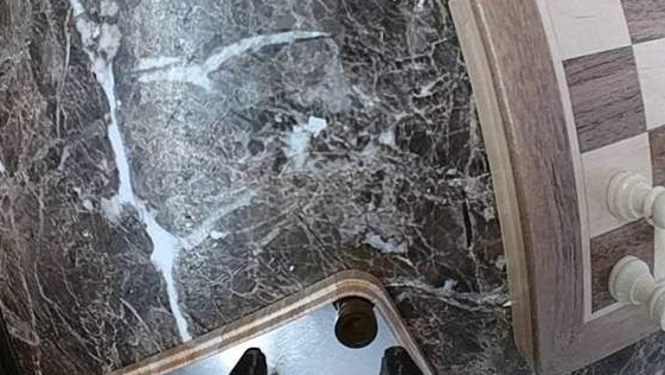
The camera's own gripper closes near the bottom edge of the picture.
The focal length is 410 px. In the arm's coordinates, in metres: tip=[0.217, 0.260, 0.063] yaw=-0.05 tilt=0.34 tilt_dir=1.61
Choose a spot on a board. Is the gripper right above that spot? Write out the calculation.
Board: at (590, 57)
Spot straight below the gripper: (328, 303)
Gap right in the image ≈ 0.083 m
Gap up in the image ≈ 0.082 m
Image right, in the arm's axes = (cos(yaw), sin(yaw)) = (cos(-0.05), sin(-0.05)) = (0.999, -0.050)
Image up, in the arm's axes = (-sin(yaw), cos(yaw)) = (0.050, 0.999)
Move = gap right × image right + gap up × image up = 0.083 × (0.999, -0.050) + 0.082 × (0.050, 0.999) = (0.087, 0.078) m
Target = tip + move = (0.217, 0.260) + (0.087, 0.078) = (0.304, 0.338) m
Length of the move = √(0.087² + 0.078²) = 0.117 m
Lined up (within 0.02 m)? 0.117 ≥ 0.02, so no
